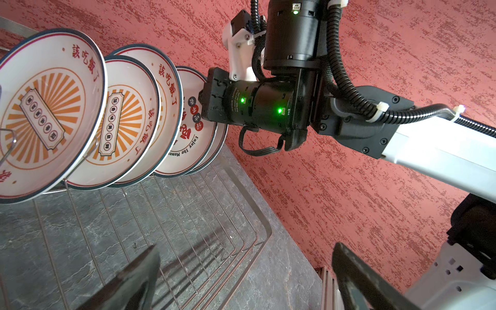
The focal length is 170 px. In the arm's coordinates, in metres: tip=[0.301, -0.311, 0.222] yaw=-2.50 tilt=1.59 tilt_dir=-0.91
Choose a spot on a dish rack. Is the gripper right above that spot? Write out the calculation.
Dish rack: pixel (73, 235)
Going straight down, the gripper lands: below the image
Error right in the image ≈ -0.099 m
Error up in the image ≈ 0.095 m
Image right, in the arm's axes = (cos(yaw), sin(yaw)) = (cos(-2.50), sin(-2.50)) = (-0.801, -0.598)
Image up, in the arm's axes = (-sin(yaw), cos(yaw)) = (0.598, -0.801)
Move = error right × image right + error up × image up = -0.099 × (-0.801, -0.598) + 0.095 × (0.598, -0.801) = (0.136, -0.017) m
New position = tip + move = (0.301, -0.311) + (0.136, -0.017) = (0.437, -0.328) m
Distance to move = √(0.136² + (-0.017)²) = 0.137 m
Lined up (within 0.02 m)? 0.137 ≥ 0.02, so no
